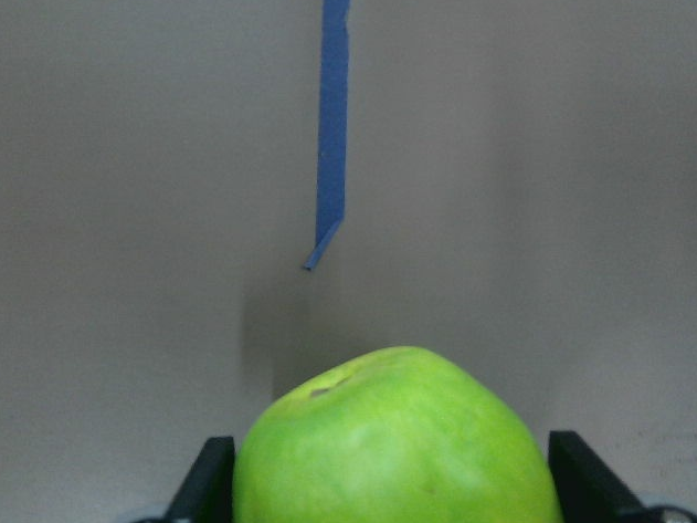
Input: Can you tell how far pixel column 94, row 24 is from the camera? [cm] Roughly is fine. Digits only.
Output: 18
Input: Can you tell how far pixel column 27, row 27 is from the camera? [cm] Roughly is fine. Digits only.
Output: 18
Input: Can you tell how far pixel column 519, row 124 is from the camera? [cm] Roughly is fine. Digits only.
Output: 18
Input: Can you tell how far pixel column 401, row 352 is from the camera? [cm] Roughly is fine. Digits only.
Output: 17
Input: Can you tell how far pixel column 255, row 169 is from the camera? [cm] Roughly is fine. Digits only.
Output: 18
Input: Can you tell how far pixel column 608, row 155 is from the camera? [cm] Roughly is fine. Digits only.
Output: 19
